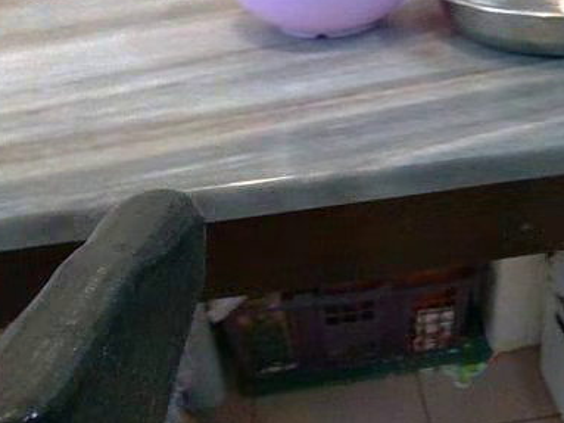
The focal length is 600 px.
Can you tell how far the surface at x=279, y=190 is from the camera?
9.6 inches
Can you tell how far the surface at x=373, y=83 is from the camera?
12.0 inches
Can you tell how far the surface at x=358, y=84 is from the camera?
12.0 inches
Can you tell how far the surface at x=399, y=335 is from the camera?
38.4 inches
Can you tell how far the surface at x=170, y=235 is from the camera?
3.4 inches
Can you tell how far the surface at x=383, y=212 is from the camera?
9.8 inches
